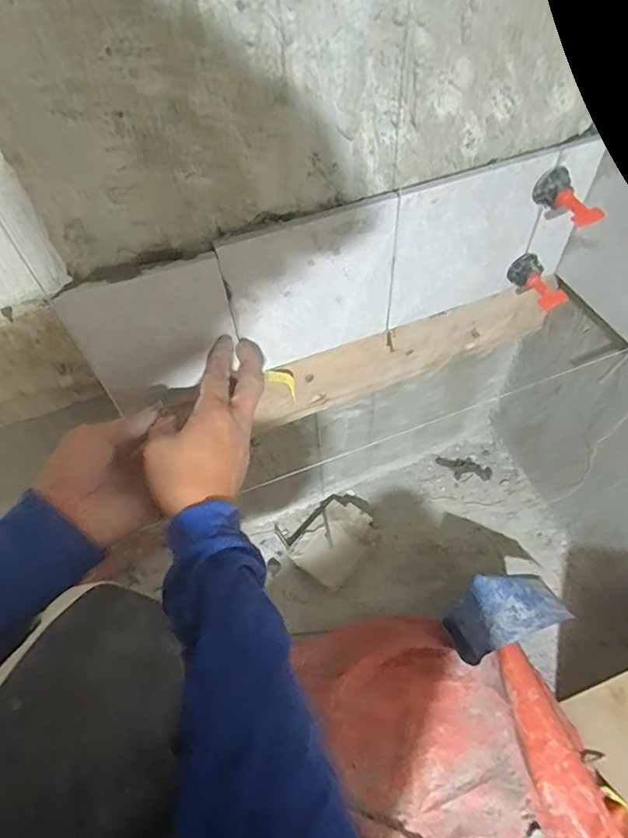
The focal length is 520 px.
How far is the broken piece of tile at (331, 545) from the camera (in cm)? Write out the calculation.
Edge pixels: (359, 509), (310, 575)
Actual size ≈ 12.5 cm
Size in the image = √((359 − 310)² + (575 − 509)²) = 82 px
Depth = focal length × actual size ÷ size in the image = 520 × 12.5 ÷ 82 = 79.3 cm
